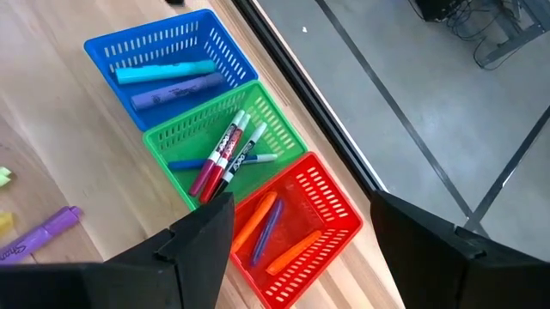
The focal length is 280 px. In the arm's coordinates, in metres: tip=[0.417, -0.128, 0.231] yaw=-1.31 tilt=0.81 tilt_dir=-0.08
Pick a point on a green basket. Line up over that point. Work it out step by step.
Green basket: pixel (219, 142)
Going straight down, the gripper lands at: (217, 247)
Error right in the picture: about -0.011 m
Error up in the picture: about 0.121 m
Picture right, in the arm's axes = (cos(yaw), sin(yaw)) = (cos(-1.31), sin(-1.31)) = (0.258, -0.966)
Picture up, in the arm's axes = (-sin(yaw), cos(yaw)) = (0.966, 0.258)
Move = error right * picture right + error up * picture up = -0.011 * (0.258, -0.966) + 0.121 * (0.966, 0.258) = (0.114, 0.042) m
New position = tip + move = (0.417, -0.128) + (0.114, 0.042) = (0.531, -0.086) m
Length of the move = sqrt(0.114^2 + 0.042^2) = 0.121 m
Lined up to begin with (within 0.02 m)? 0.121 >= 0.02, so no
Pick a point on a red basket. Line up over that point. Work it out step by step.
Red basket: pixel (296, 227)
Going straight down, the gripper lands at: (217, 247)
Error right in the picture: about 0.100 m
Error up in the picture: about 0.028 m
Picture right, in the arm's axes = (cos(yaw), sin(yaw)) = (cos(-1.31), sin(-1.31)) = (0.258, -0.966)
Picture up, in the arm's axes = (-sin(yaw), cos(yaw)) = (0.966, 0.258)
Move = error right * picture right + error up * picture up = 0.100 * (0.258, -0.966) + 0.028 * (0.966, 0.258) = (0.053, -0.089) m
New position = tip + move = (0.417, -0.128) + (0.053, -0.089) = (0.470, -0.217) m
Length of the move = sqrt(0.053^2 + (-0.089)^2) = 0.104 m
Lined up to begin with (within 0.02 m)? 0.104 >= 0.02, so no
